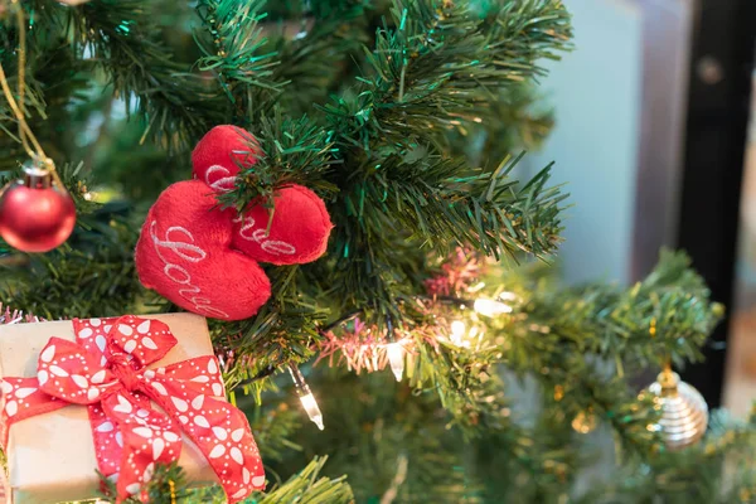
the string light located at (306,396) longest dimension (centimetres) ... 3.8
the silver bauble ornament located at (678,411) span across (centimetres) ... 3.8
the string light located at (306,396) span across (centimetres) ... 0.7
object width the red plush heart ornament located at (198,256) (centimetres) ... 7.1
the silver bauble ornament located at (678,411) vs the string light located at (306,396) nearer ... string light
